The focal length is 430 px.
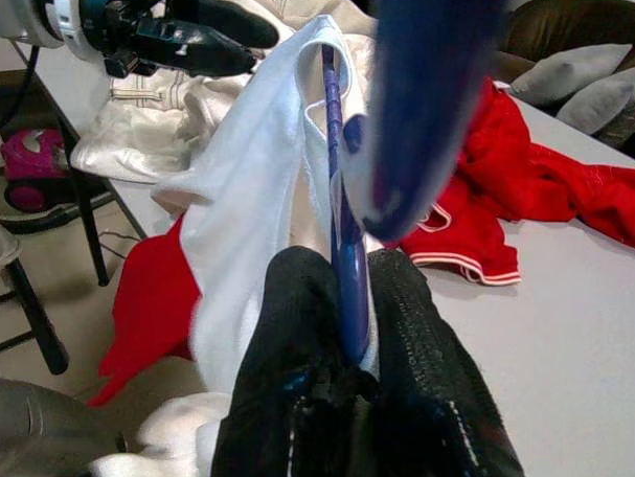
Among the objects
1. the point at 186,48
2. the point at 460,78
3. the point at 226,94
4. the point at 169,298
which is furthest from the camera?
the point at 226,94

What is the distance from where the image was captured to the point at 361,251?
7.5 centimetres

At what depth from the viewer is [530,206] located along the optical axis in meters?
0.480

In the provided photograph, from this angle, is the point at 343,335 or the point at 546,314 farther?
the point at 546,314

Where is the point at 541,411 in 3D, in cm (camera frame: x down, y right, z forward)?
(12.7, 16.4, 30.8)

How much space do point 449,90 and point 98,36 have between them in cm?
28.1

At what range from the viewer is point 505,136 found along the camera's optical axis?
1.523ft

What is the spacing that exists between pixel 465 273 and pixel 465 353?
0.346 m

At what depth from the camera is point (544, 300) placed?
39.4 centimetres

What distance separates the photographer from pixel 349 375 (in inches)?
2.45

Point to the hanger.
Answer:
[342,225]

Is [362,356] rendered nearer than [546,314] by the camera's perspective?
Yes

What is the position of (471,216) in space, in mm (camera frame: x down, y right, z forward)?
(-24, 163, 444)

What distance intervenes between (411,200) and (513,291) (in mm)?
376

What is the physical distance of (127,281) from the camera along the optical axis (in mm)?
332

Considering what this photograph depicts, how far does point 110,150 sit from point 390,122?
41.6cm

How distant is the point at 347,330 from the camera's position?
6.7 centimetres

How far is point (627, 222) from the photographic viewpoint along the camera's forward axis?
0.477 meters
